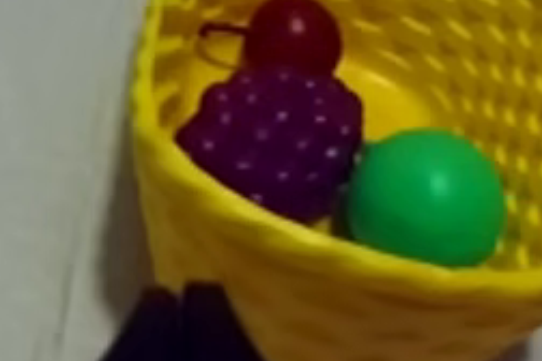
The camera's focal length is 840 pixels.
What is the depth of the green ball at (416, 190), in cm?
33.2
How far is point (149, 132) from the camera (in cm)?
22.3
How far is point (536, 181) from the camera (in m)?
0.32
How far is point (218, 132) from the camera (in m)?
0.31
